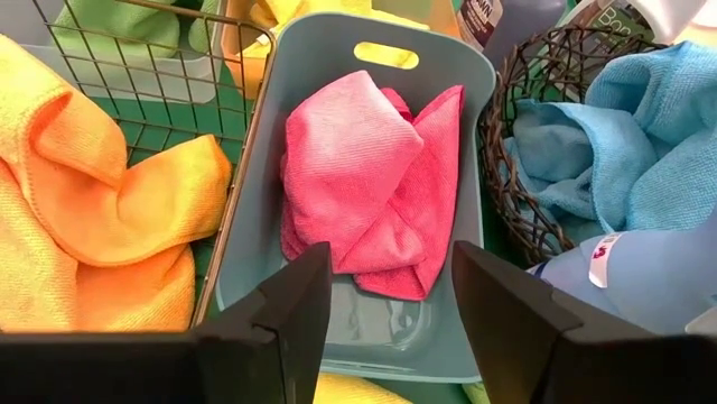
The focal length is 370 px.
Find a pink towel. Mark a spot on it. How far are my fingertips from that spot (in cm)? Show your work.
Where the fingertips would meet: pixel (392, 266), depth ≈ 10.9 cm
Pink towel: pixel (364, 178), depth ≈ 26.8 cm
Ahead = object depth - fingertip depth = 26.8 - 10.9 = 15.9 cm
Right of the fingertips ≈ -0.5 cm
Down from the fingertips ≈ -3.7 cm
Straight-line distance = √(ahead² + right² + down²) = √(15.9² + (-0.5)² + (-3.7)²) = 16.3 cm
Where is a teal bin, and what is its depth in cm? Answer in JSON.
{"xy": [476, 91], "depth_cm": 32.6}
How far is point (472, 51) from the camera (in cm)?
31.7
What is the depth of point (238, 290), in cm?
22.9
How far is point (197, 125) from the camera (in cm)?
37.2
